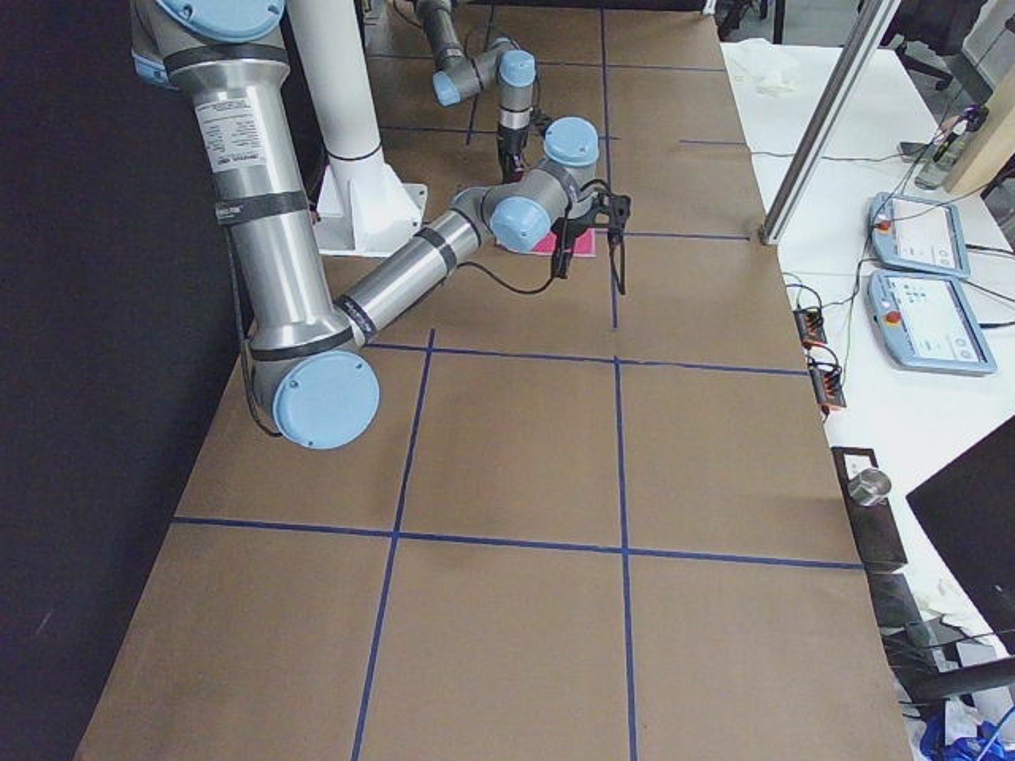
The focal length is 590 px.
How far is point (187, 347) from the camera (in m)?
1.20
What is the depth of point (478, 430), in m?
1.14
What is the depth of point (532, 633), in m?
0.93
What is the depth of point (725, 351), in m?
1.26
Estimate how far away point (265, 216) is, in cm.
60.0
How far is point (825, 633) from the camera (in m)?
0.93
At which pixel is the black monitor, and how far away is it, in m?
(966, 512), 0.890 m
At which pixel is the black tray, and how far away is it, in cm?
(874, 535), 106.1 cm
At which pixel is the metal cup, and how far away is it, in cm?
(871, 485), 109.6 cm
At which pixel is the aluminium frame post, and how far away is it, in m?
(868, 29), 1.024 m
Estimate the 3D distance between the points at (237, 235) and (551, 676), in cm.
75.7
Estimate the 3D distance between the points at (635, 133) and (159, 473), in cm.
149.5
